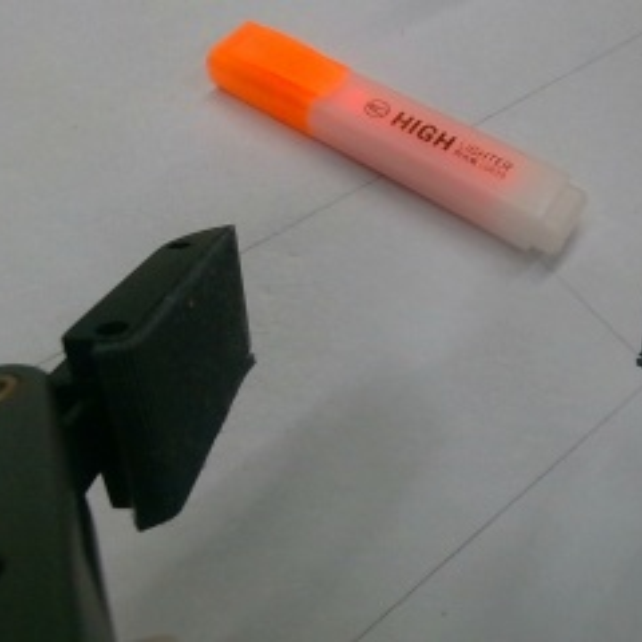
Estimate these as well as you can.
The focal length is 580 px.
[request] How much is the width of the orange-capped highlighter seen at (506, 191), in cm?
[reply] 2.1 cm
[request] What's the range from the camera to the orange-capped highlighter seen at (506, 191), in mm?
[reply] 155 mm
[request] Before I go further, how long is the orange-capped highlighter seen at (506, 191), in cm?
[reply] 12.1 cm
